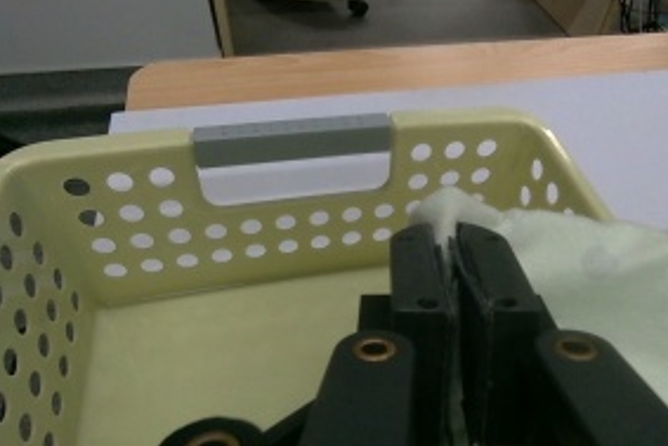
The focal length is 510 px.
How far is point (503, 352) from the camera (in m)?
0.076
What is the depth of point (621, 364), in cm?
6.7
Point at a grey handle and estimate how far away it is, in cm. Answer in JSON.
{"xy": [293, 140], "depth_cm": 20.2}
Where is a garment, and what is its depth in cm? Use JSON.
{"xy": [647, 298], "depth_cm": 9.5}
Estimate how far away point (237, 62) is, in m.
0.414
